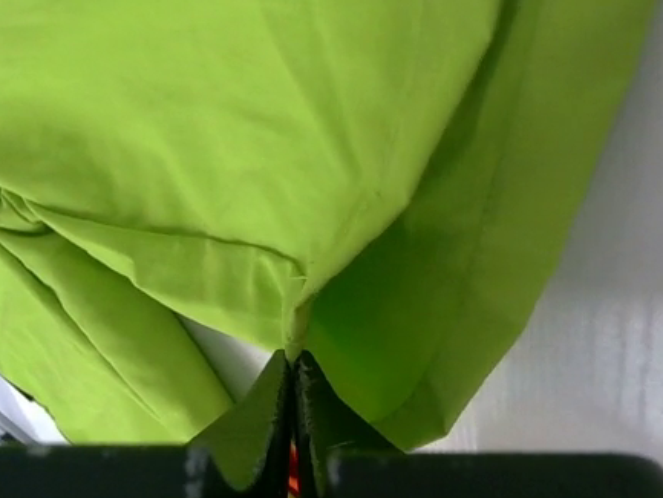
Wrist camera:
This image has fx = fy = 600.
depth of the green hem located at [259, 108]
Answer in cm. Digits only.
17.6

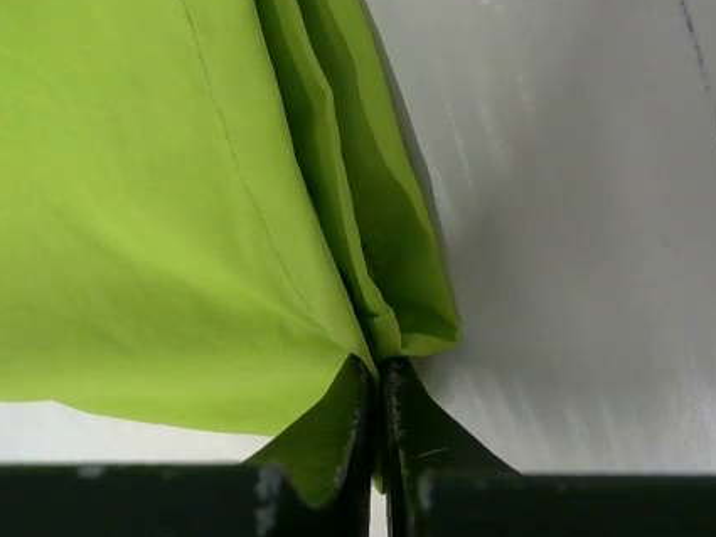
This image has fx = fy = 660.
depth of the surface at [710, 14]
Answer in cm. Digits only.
10.4

